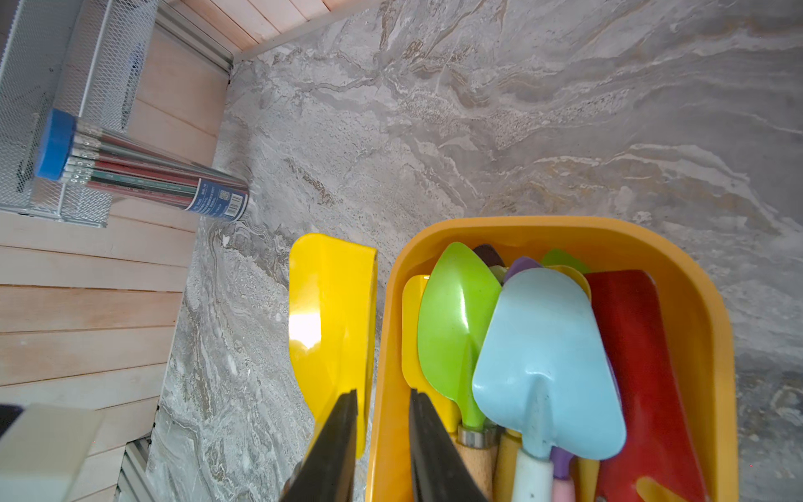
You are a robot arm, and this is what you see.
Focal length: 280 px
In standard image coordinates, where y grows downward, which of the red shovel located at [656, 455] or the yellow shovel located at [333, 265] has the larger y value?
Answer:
the red shovel
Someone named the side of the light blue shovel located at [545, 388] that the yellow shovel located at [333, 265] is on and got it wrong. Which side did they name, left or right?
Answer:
right
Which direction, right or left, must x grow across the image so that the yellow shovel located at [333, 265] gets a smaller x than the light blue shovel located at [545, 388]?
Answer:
right
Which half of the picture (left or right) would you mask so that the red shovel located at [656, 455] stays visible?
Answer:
left
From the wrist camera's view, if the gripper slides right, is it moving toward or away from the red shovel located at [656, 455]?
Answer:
toward
